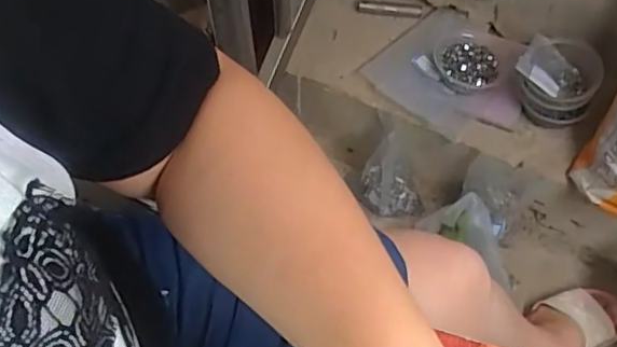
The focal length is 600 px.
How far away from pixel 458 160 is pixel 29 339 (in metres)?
0.872

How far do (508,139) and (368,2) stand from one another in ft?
1.256

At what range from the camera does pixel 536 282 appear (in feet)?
3.367

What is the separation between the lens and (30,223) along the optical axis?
0.757 feet

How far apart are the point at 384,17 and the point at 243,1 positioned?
1.401ft

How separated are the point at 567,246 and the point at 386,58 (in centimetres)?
47.1

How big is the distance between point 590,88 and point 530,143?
140mm

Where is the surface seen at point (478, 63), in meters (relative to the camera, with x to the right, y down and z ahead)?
(0.293, -0.191, 1.030)

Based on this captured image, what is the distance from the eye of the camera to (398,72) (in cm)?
107.5

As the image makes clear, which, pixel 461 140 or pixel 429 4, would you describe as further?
pixel 429 4

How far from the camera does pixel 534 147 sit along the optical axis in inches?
39.58

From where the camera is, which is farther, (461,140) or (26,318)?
(461,140)

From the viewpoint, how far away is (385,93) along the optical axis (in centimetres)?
105.5

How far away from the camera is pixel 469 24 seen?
1.129 m

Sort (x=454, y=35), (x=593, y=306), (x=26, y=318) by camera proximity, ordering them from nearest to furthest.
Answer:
(x=26, y=318), (x=593, y=306), (x=454, y=35)

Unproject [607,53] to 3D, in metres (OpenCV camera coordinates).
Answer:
(0.522, -0.210, 1.031)

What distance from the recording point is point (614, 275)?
3.481 ft

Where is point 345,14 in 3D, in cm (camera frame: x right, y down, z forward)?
(7.4, -31.4, 118.6)

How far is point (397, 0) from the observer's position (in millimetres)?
1149

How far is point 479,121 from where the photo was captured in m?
1.024

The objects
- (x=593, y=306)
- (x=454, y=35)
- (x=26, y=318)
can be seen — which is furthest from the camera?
(x=454, y=35)

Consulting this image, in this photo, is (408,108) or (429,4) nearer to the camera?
(408,108)

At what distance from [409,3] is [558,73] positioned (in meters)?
0.314
